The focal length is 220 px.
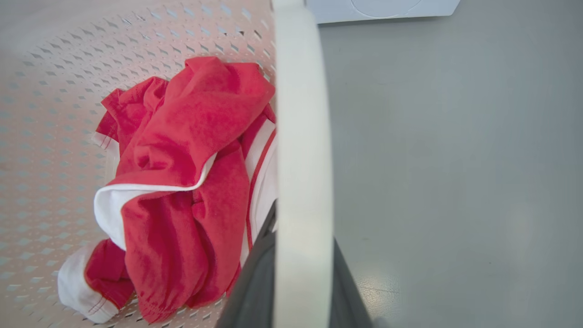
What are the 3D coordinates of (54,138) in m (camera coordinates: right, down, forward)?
(-0.223, -0.023, 0.201)

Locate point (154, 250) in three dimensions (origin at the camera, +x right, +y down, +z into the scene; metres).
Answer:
(-0.081, 0.052, 0.132)

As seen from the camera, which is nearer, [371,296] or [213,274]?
[213,274]

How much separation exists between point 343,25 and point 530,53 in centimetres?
30.0

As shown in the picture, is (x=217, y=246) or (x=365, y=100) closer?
(x=217, y=246)

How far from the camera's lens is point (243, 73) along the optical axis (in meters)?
0.154

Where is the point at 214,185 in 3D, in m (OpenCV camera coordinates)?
(-0.048, 0.014, 0.139)

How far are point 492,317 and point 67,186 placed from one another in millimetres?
553

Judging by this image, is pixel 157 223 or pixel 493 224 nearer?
pixel 157 223

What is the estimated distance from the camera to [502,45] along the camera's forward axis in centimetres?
34.0

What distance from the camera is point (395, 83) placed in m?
0.378

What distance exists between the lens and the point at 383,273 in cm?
35.4

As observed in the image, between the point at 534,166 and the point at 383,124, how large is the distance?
0.223 m

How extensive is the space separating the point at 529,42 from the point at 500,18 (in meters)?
0.059

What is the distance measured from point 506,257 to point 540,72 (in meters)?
0.285

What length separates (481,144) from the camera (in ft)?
1.102

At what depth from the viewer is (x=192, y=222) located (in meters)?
0.145

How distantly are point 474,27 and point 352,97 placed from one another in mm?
226

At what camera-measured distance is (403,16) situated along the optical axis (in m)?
0.375

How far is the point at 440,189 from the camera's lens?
34.5cm

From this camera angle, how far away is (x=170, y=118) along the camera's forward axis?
0.432 ft
